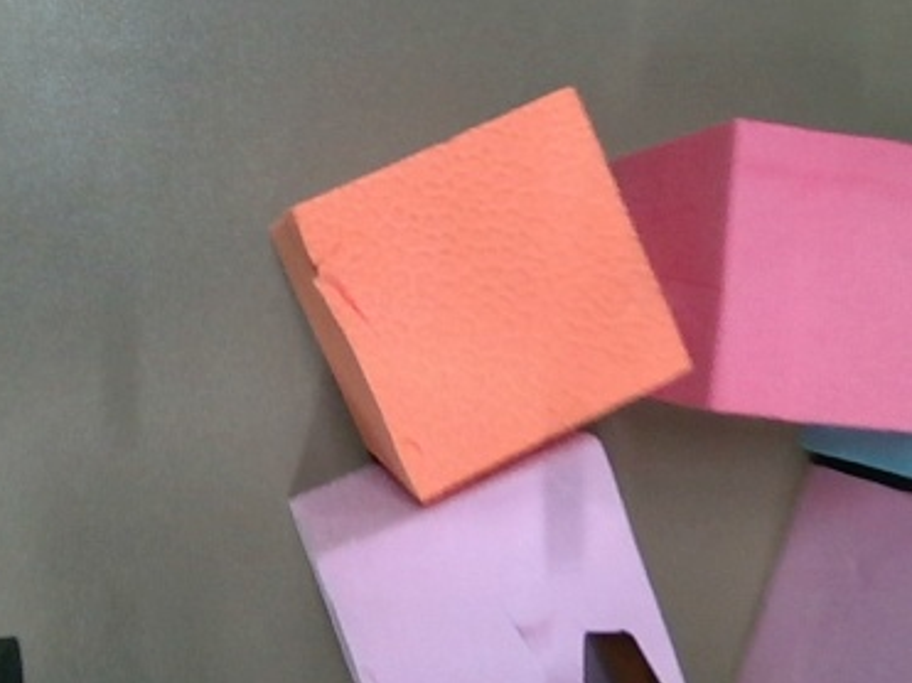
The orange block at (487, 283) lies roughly 2.8 in from the fingertips.
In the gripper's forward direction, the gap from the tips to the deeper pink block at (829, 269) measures 1.3 in.
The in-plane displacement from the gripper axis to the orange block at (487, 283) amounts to 1.3 in right and 2.4 in up.
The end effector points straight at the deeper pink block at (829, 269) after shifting 4.1 in right and 2.4 in up.
